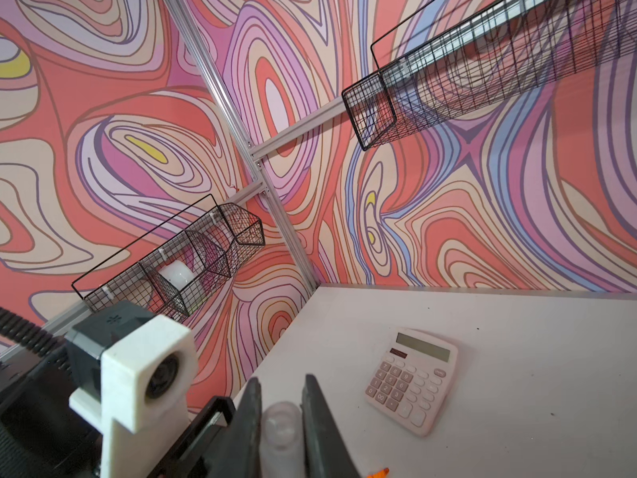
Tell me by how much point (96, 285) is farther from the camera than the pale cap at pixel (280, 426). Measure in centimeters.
41.6 cm
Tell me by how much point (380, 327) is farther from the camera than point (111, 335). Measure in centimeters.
54.8 cm
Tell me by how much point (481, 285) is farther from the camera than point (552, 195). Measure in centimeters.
13.7 cm
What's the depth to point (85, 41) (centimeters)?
51.0 cm
